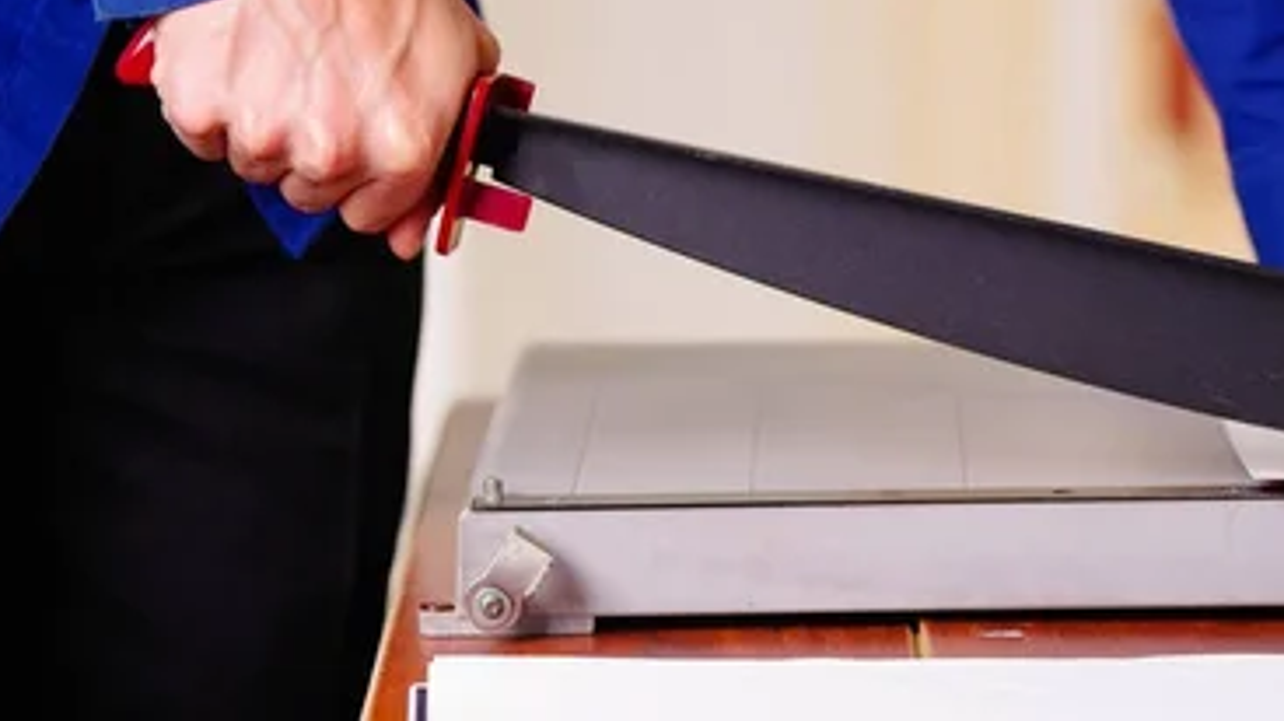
How far does the handle grip seen at (460, 148) sit from pixel (183, 519)? No need to be exact. -> 0.3 metres.
dist pixel (348, 421) to pixel (397, 190)? No need to be exact. -> 0.3 metres.
what depth is the handle grip at
No need to be exact. -> 1.4 metres.
Could you figure out which of pixel (348, 421) and pixel (397, 190) is farther away? -> Pixel (348, 421).
Of the two, pixel (183, 519) and pixel (869, 232), which one is farther back? -> Pixel (183, 519).
